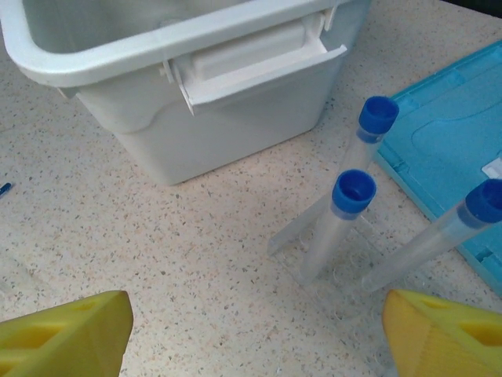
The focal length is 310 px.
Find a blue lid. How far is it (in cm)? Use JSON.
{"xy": [380, 110], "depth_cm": 13.7}
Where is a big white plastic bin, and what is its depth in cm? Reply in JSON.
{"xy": [199, 84], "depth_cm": 17.8}
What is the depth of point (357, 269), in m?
0.266
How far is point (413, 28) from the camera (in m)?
0.409
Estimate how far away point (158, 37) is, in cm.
14.8
